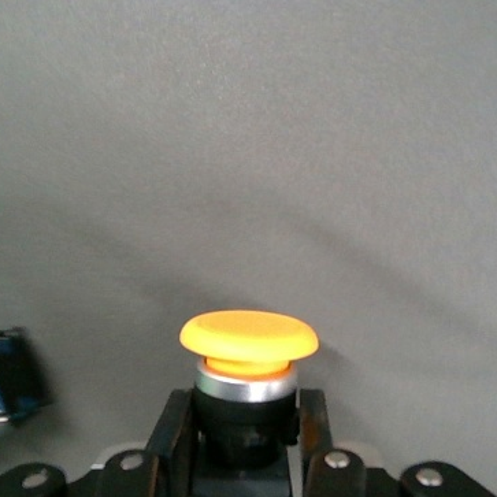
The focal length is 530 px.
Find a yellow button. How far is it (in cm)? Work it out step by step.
Position in the image: (244, 342)
Endpoints: (182, 345), (318, 345)
Span in the image = 318 − 182 = 136 px
True span ≈ 3.8 cm
Depth = focal length × true span ÷ span in the image = 530 × 3.8 ÷ 136 = 14.8 cm
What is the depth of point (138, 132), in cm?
19.3
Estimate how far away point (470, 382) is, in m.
0.185
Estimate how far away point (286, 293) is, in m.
0.190
